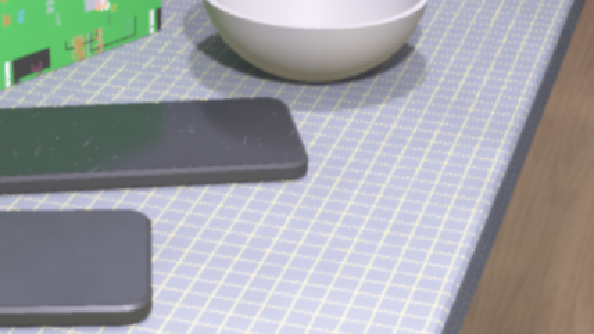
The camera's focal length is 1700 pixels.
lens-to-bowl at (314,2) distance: 0.834 m
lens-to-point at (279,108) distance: 0.735 m
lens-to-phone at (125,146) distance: 0.697 m
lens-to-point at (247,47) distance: 0.761 m
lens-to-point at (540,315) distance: 1.879 m
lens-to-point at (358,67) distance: 0.767 m
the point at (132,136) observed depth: 0.706 m
